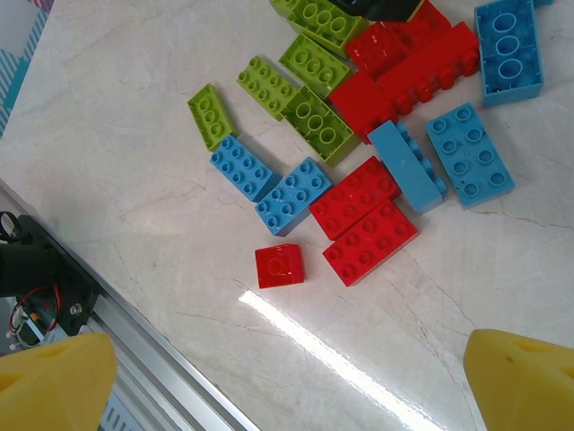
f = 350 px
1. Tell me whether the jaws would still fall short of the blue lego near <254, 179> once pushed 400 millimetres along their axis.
no
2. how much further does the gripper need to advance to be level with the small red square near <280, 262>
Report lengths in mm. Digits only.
166
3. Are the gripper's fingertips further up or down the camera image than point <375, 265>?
down
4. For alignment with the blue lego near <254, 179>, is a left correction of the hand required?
yes
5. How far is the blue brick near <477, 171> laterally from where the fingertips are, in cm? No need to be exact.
12 right
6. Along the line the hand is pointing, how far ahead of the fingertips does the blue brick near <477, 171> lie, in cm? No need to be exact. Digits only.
15
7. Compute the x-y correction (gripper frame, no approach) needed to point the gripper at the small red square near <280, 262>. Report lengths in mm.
4 left, 83 down
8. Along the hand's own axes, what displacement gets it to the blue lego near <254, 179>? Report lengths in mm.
27 left, 33 down, 219 forward
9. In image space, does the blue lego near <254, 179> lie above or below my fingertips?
above
